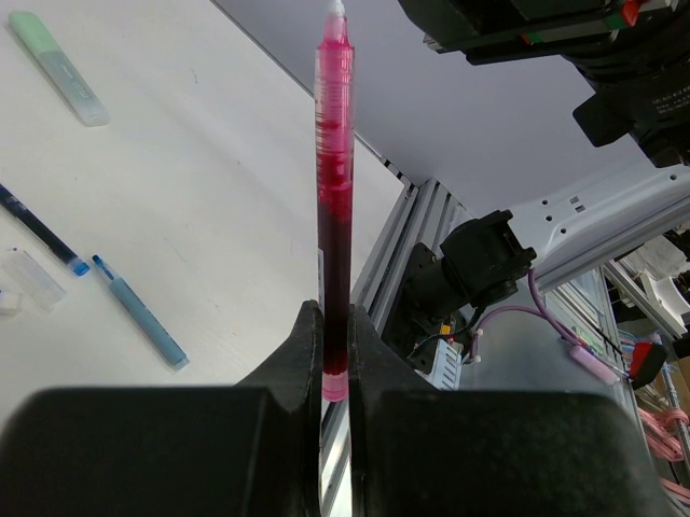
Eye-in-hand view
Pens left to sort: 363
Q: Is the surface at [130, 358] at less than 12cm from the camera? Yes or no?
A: No.
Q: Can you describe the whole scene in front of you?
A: My black gripper is holding a pink pen with dark red ink upright over a white work surface. Several other pens and markers lie on the left side of the surface. On the right there are black robot parts, metal rails and some purple and pink cables.
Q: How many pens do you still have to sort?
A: 363 pens
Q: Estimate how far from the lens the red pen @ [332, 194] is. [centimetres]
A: 10.4
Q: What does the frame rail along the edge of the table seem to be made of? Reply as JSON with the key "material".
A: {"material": "metal, probably aluminium"}
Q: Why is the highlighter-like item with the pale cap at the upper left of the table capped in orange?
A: Its cap is actually pale green, not orange.
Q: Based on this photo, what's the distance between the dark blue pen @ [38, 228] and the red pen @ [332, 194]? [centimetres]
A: 28.4
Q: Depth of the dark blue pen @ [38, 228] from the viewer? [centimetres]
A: 29.1
